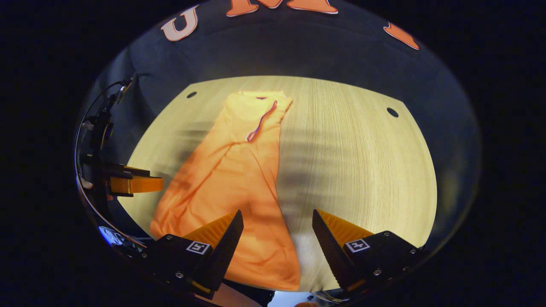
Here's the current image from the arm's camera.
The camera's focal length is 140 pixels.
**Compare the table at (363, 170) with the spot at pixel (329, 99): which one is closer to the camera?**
table at (363, 170)

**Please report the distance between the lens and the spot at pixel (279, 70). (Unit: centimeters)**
47.1

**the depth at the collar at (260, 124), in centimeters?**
30.7

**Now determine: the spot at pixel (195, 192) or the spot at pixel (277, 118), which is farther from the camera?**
spot at pixel (277, 118)

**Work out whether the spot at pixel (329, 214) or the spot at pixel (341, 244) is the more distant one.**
spot at pixel (329, 214)

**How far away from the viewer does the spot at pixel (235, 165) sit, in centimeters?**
26.6

